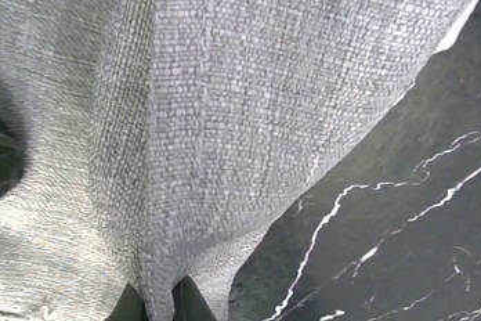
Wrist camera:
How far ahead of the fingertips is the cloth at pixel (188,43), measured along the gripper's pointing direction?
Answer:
0.01 metres
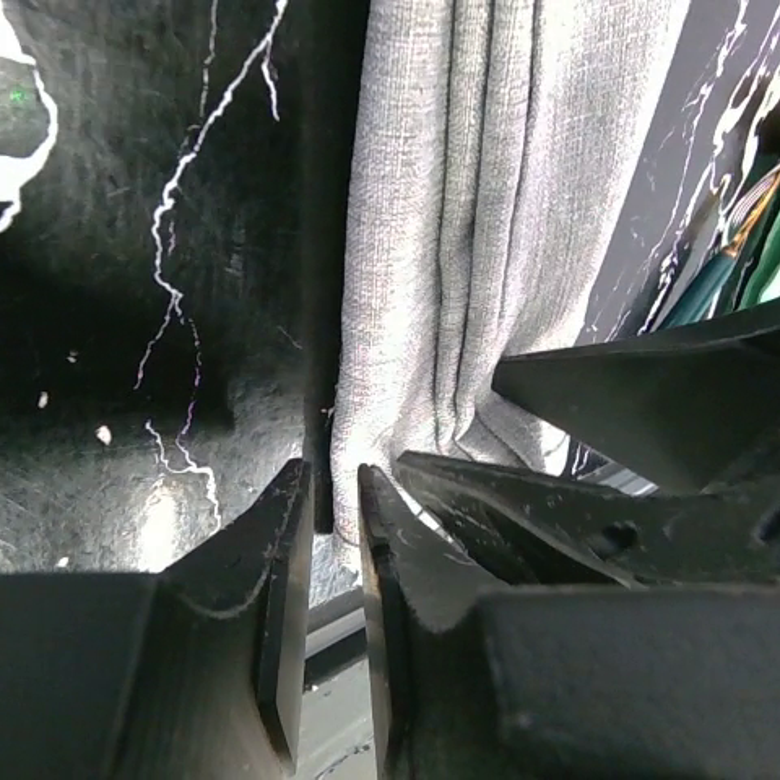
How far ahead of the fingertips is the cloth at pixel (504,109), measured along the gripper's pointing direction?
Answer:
0.05 metres
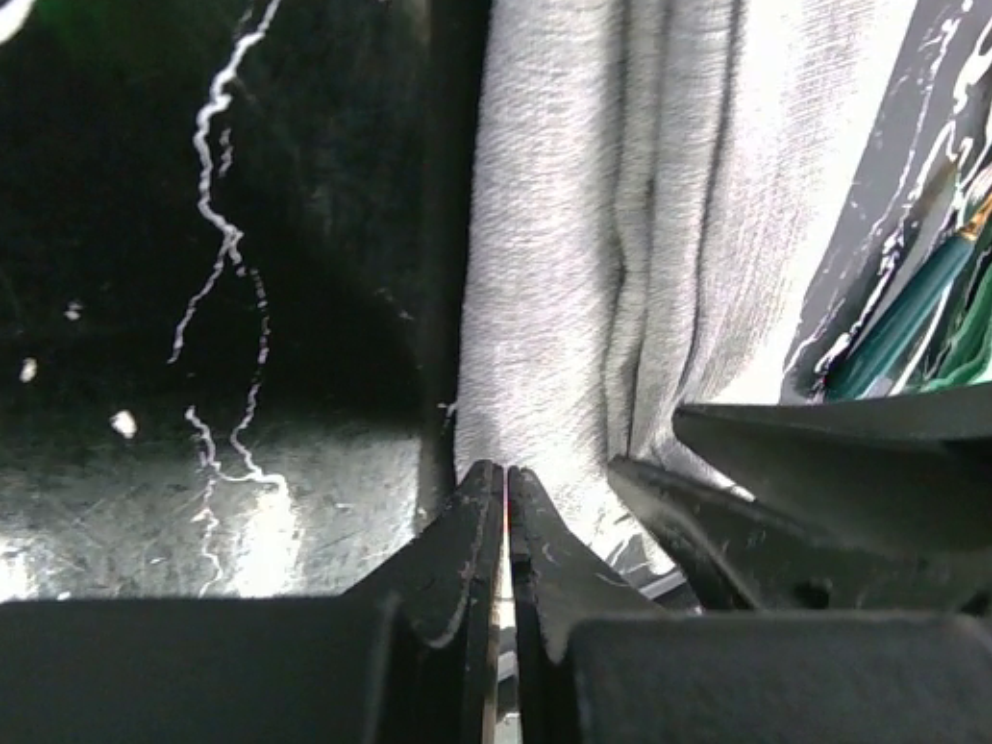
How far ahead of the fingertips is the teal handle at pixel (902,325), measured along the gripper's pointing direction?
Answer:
0.13 metres
